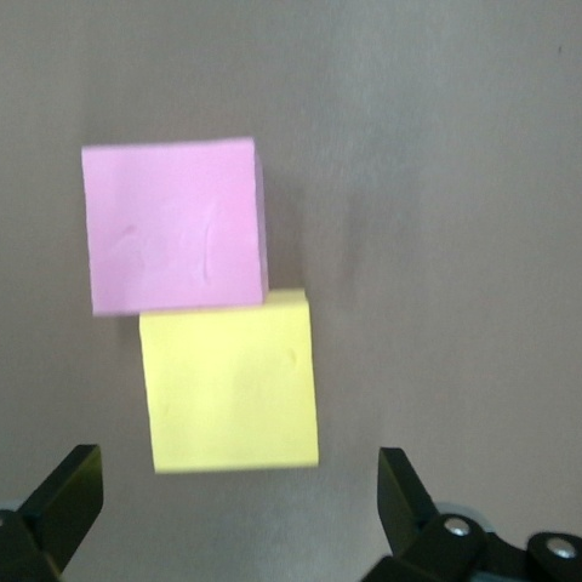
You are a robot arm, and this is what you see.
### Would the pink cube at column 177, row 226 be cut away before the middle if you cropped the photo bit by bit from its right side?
no

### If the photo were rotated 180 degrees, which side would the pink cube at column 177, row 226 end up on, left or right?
right

